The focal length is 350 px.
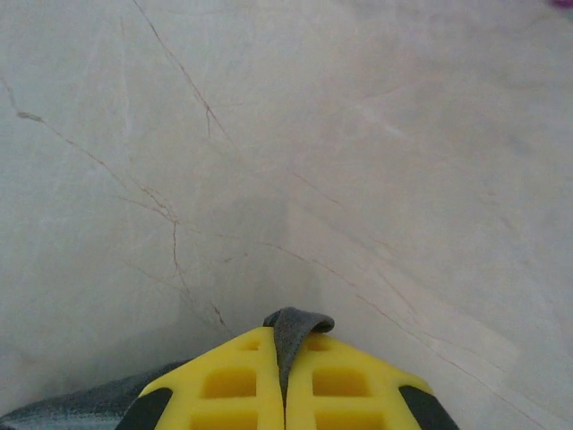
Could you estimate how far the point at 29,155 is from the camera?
125 millimetres

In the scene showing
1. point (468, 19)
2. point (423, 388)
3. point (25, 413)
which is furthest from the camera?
point (468, 19)

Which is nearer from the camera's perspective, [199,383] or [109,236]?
[199,383]

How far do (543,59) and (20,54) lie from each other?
0.203 m

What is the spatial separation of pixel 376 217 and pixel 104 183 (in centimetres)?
10.2

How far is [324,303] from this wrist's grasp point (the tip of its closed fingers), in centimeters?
4.3

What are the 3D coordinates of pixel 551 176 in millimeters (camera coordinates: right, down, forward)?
(110, -16, 142)

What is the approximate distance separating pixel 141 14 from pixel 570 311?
0.205m

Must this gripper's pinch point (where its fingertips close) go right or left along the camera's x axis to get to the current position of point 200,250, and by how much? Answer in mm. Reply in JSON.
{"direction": "left", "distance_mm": 31}

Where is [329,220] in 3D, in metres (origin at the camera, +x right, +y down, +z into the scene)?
(0.018, 0.002, 0.134)

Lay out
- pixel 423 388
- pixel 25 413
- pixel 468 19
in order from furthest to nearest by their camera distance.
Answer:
pixel 468 19
pixel 25 413
pixel 423 388

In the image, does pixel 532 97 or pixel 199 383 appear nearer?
pixel 199 383

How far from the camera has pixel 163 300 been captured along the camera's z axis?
12.8 cm

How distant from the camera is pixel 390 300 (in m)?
0.135

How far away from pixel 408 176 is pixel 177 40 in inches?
4.01

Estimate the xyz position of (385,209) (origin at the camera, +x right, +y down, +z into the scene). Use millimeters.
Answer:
(40, -3, 136)

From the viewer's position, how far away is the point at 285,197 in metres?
0.132

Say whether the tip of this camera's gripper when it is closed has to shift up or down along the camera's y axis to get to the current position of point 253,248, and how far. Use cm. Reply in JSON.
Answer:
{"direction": "up", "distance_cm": 2.3}

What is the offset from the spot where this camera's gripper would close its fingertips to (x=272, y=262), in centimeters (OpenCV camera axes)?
(-0.4, -1.8, 3.9)

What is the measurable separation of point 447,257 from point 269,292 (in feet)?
0.232

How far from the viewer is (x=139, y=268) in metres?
0.127

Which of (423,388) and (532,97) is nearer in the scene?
(423,388)

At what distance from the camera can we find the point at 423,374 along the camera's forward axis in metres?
0.135

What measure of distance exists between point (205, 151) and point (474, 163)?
106mm

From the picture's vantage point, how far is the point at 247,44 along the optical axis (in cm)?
13.2

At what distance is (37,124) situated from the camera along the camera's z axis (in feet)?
0.412

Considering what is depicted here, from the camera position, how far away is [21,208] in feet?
0.408
